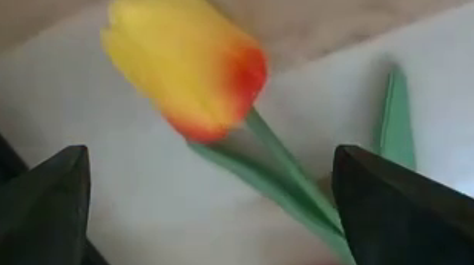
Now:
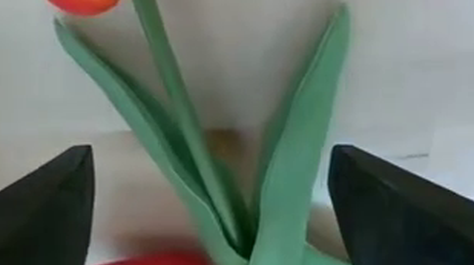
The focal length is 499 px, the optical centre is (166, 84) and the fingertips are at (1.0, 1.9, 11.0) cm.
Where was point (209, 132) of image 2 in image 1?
[321, 180]
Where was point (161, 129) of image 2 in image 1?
[288, 190]
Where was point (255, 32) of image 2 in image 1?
[335, 102]
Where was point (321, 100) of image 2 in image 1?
[402, 137]
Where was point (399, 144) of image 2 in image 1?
out of view
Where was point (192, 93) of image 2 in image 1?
[299, 158]
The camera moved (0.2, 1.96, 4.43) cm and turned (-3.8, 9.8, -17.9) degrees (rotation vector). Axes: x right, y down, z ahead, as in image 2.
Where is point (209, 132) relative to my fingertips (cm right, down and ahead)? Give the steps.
Same point in image 1: (321, 180)
Lens distortion: small
Without the rotation = (321, 180) rotated by (3.8, -9.8, 17.9) degrees = (201, 172)
Shift in y = 172 − 132 = 40 px
Pixels from centre = 172 − 84 = 88 px
Depth = (focal length × move down − pixels from centre × move ahead) / shift = (499 × 1.96 − 88 × 4.43) / 40 = (978.04 − 389.84) / 40 = 588.2 / 40 = 14.7 cm
Right of the camera = (x − centre x) × depth / focal length = (209 − 166) × 14.7 / 499 = 1.3 cm
Down from the camera = (y − centre y) × depth / focal length = (132 − 84) × 14.7 / 499 = 1.4 cm
Offset = (right, down, depth) − fingertips = (1.3, 1.4, 14.7) − (1.0, 1.9, 11.0) = (0.3, -0.5, 3.7) cm
Between the fingers? no
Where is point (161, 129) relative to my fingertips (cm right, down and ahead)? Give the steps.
Same point in image 1: (288, 190)
Lens distortion: small
Without the rotation = (288, 190) rotated by (3.8, -9.8, 17.9) degrees = (169, 173)
Shift in y = 173 − 129 = 44 px
Pixels from centre = 173 − 84 = 89 px
Depth = (focal length × move down − pixels from centre × move ahead) / shift = (499 × 1.96 − 89 × 4.43) / 44 = (978.04 − 394.27) / 44 = 583.77 / 44 = 13.3 cm
Right of the camera = (x − centre x) × depth / focal length = (161 − 166) × 13.3 / 499 = -0.1 cm
Down from the camera = (y − centre y) × depth / focal length = (129 − 84) × 13.3 / 499 = 1.2 cm
Offset = (right, down, depth) − fingertips = (-0.1, 1.2, 13.3) − (1.0, 1.9, 11.0) = (-1.1, -0.7, 2.3) cm
Between the fingers? no
